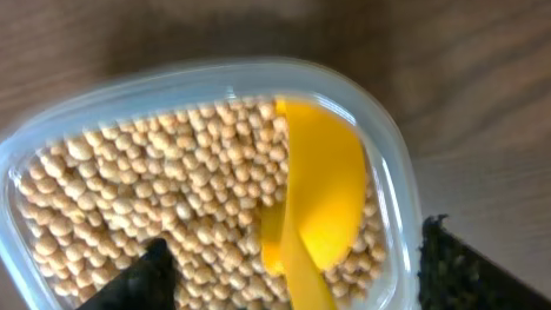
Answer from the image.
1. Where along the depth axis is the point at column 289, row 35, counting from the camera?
Somewhere near 17.4 cm.
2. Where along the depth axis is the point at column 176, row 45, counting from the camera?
Somewhere near 18.6 cm.
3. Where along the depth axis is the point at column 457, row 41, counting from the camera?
Somewhere near 16.1 cm.
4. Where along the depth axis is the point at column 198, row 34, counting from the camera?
Somewhere near 18.2 cm.
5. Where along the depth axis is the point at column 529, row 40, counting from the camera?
Somewhere near 15.5 cm.
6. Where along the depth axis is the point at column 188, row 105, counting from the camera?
Somewhere near 12.2 cm.
